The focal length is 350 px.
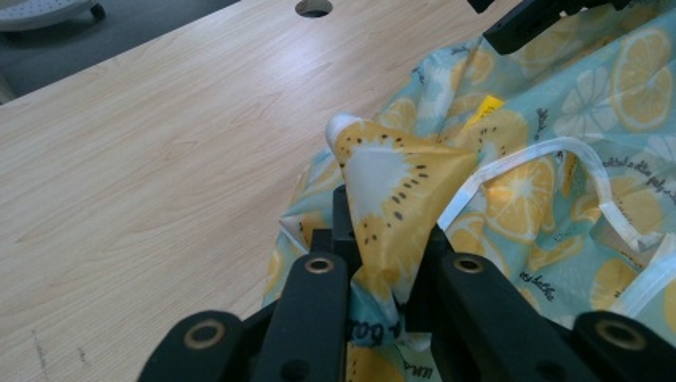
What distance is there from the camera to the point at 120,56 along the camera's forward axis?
0.403 meters

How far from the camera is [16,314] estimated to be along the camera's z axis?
24.0 cm

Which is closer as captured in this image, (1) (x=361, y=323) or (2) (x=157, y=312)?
(1) (x=361, y=323)

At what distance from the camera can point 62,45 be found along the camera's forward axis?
138.7cm

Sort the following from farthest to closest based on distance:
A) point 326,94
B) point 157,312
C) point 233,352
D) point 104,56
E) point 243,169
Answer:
point 104,56, point 326,94, point 243,169, point 157,312, point 233,352

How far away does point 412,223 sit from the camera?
0.261 ft

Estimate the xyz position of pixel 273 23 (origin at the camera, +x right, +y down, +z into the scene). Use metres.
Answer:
(-0.082, -0.213, 0.435)

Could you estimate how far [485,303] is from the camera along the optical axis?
62 millimetres

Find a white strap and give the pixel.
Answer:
[538,152]

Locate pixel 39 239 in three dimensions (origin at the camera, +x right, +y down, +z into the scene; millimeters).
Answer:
(-237, 38, 272)

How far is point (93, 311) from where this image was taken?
0.788 feet

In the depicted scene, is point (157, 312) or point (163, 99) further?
point (163, 99)

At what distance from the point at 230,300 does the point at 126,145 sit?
191mm

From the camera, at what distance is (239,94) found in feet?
1.185

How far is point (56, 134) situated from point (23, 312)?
0.586 ft

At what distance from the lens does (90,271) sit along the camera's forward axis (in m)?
0.257

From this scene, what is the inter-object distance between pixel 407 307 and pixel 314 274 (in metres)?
0.026

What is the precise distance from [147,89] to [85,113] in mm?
64
